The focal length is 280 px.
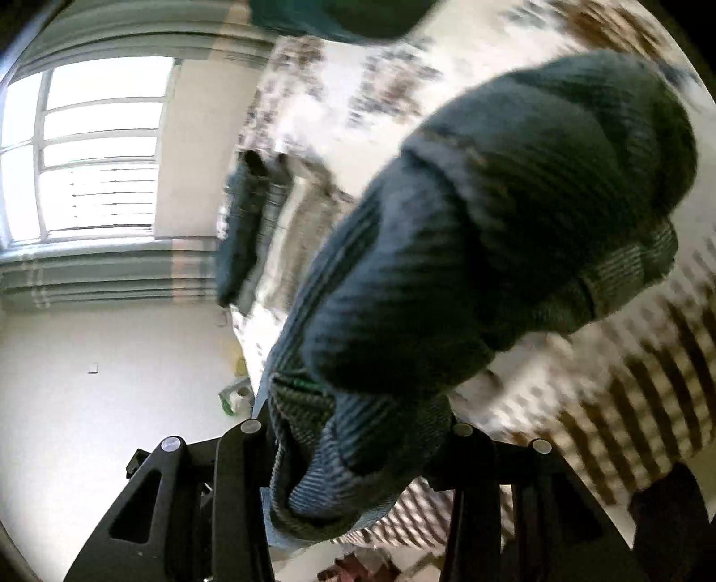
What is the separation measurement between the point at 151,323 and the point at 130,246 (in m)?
0.711

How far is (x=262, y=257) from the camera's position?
0.569m

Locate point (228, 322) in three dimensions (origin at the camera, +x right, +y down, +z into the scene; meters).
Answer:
(-1.169, 0.149, 2.311)

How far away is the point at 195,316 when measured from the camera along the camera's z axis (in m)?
2.175

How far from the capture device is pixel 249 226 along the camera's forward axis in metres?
0.542

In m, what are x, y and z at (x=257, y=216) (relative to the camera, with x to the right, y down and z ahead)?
(-0.212, -0.190, 0.540)

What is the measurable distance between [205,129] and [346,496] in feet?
5.828

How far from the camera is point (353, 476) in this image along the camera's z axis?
0.063 meters

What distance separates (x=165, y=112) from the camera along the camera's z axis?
3.119ft

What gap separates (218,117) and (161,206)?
0.716 metres

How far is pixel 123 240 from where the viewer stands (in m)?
1.493

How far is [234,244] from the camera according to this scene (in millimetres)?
543

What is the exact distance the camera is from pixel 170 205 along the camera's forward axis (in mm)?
1455

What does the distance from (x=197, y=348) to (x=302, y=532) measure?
7.787ft
